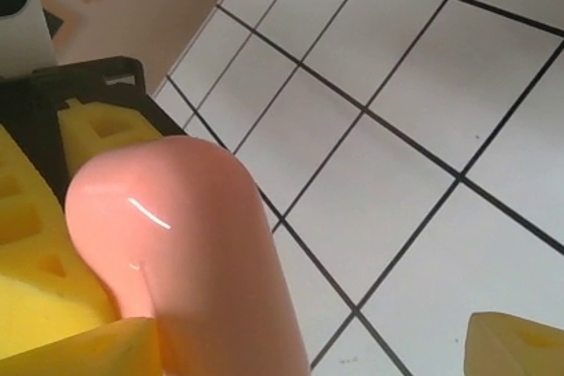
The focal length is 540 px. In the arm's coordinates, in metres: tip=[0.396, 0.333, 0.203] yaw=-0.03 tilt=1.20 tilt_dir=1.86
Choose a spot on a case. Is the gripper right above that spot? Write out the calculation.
Case: at (188, 288)
Going straight down, the gripper lands at: (316, 344)
Offset right in the picture ~ -0.008 m
Offset up in the picture ~ 0.005 m
Picture right, in the arm's axes = (cos(yaw), sin(yaw)) = (cos(-0.03), sin(-0.03)) = (1.000, -0.030)
Picture up, in the arm's axes = (-sin(yaw), cos(yaw)) = (0.030, 1.000)
Move = offset right * picture right + offset up * picture up = -0.008 * (1.000, -0.030) + 0.005 * (0.030, 1.000) = (-0.008, 0.005) m
Goal = tip + move = (0.396, 0.333) + (-0.008, 0.005) = (0.388, 0.338) m
Length of the move = sqrt((-0.008)**2 + 0.005**2) = 0.009 m
Lined up (within 0.02 m)? 0.009 < 0.02, so yes
